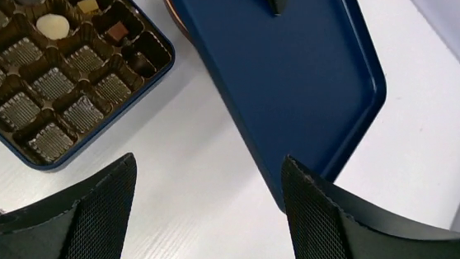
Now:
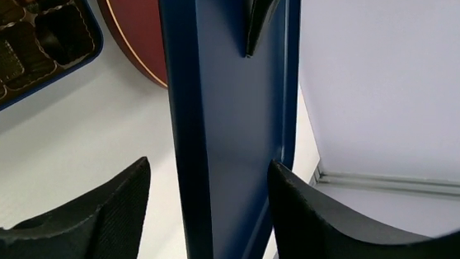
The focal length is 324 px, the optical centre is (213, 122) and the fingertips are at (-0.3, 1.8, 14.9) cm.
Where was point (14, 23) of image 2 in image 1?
[109, 58]
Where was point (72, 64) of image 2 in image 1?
[154, 75]
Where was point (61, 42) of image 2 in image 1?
[151, 63]
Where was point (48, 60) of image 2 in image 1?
[138, 77]
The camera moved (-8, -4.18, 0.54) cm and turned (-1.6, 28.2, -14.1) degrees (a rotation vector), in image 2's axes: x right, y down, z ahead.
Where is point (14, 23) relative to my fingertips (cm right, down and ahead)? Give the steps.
In image 1: (109, 58)
Lens distortion: small
Without the rotation = (109, 58) rotated by (1.6, -28.2, 14.1) degrees = (-91, -32)
Parallax in x = -91 - 14 = -105 px
Pixels from centre = -91 - 213 = -304 px
Depth = (focal length * move right - pixels from centre * move ahead) / parallax = (324 * (-8) - (-304) * 0.54) / (-105) = (-2592 - (-164.16)) / (-105) = -2427.84 / (-105) = 23.1 cm
Right of the camera: about -14.4 cm
Down from the camera: about -7.2 cm
From the fingertips = (right, down, depth) - fingertips = (-14.4, -7.2, 23.1) - (-0.3, 1.8, 14.9) = (-14.1, -9.0, 8.2) cm
If I closed now, would that point be between the fingertips? no
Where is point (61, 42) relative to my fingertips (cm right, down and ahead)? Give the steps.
In image 1: (151, 63)
Lens distortion: small
Without the rotation = (151, 63) rotated by (1.6, -28.2, 14.1) degrees = (-24, -2)
Parallax in x = -24 - 61 = -85 px
Pixels from centre = -24 - 213 = -237 px
Depth = (focal length * move right - pixels from centre * move ahead) / parallax = (324 * (-8) - (-237) * 0.54) / (-85) = (-2592 - (-127.98)) / (-85) = -2464.02 / (-85) = 29.0 cm
Right of the camera: about -13.7 cm
Down from the camera: about -7.2 cm
From the fingertips = (right, down, depth) - fingertips = (-13.7, -7.2, 29.0) - (-0.3, 1.8, 14.9) = (-13.4, -9.0, 14.1) cm
If I closed now, would that point be between the fingertips? no
